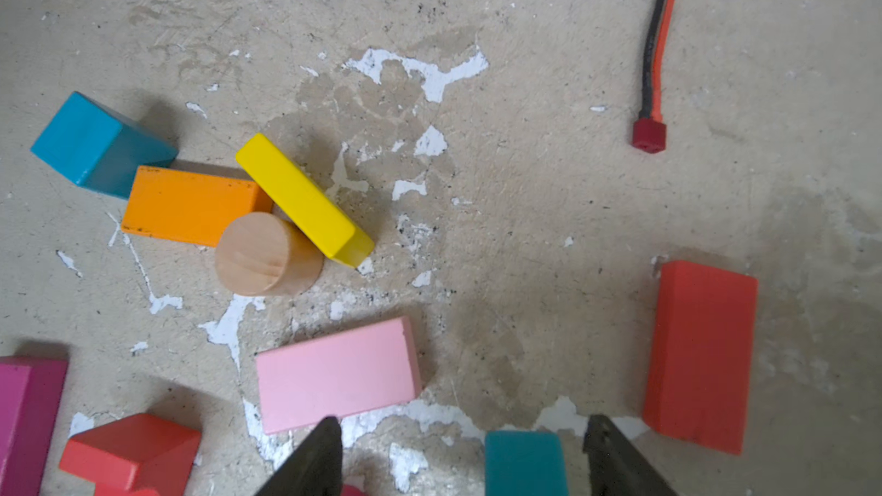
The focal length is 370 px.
[request] Is the orange bar @ (184,206) or the teal cube @ (89,144) located closer to the gripper's fingertips?
[reply] the orange bar
[request] gripper needs to avoid the tan cylinder — move left or right?
[reply] right
[request] Relative to the yellow bar @ (316,214), is the gripper on the right? Reply YES or NO.
[reply] YES
[request] Are my jaws positioned on the right of the pink block @ (341,374)? Reply YES or NO.
[reply] YES
[request] In the image, to move the yellow bar @ (316,214) to the pink block @ (341,374), is the direction down or up?
[reply] down
[request] When the teal cube @ (89,144) is moved to the tan cylinder, is the motion up or down in the image?
[reply] down
